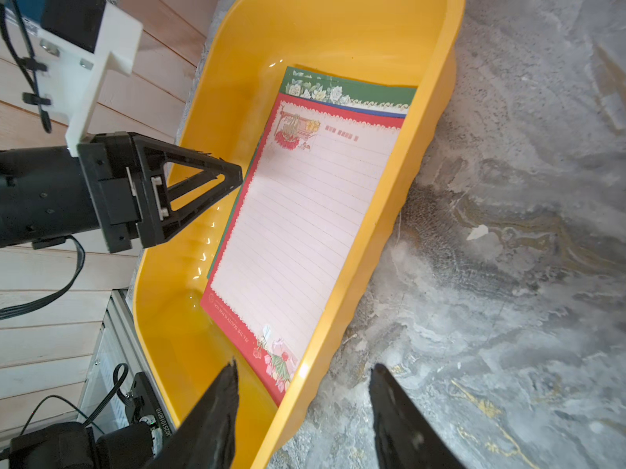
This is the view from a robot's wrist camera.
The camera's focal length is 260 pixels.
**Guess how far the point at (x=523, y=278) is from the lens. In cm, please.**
15.4 cm

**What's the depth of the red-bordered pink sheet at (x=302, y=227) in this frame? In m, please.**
0.248 m

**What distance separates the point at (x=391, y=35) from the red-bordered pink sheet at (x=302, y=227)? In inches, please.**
6.4 in

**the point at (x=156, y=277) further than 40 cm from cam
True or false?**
false

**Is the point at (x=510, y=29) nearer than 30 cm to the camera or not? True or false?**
true

